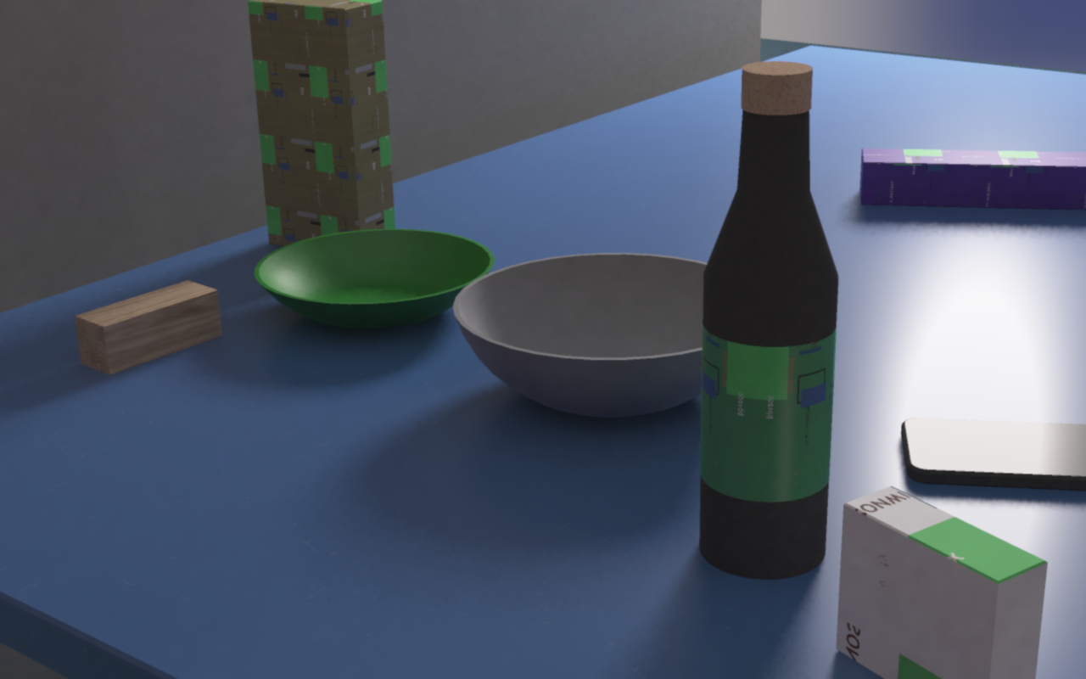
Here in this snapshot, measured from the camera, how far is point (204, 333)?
3.367 feet

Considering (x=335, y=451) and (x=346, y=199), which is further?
(x=346, y=199)

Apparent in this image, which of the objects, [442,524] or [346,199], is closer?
[442,524]

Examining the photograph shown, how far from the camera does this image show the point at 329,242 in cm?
112.9

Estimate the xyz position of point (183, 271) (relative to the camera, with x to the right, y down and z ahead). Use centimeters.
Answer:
(-26.7, -5.1, 116.8)

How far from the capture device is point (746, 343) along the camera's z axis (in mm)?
686

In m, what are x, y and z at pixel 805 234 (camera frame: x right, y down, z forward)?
(0.113, -0.045, 0.677)

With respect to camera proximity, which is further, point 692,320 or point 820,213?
point 820,213

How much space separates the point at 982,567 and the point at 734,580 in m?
0.156

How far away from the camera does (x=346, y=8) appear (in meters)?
1.115

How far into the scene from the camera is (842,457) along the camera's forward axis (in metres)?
0.843

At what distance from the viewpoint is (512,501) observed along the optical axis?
0.804 meters

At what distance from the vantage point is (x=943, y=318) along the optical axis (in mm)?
1039

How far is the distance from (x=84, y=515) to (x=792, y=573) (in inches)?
14.06

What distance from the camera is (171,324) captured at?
1005 millimetres

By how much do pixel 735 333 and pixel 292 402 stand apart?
13.36 inches

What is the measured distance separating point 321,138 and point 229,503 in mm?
424
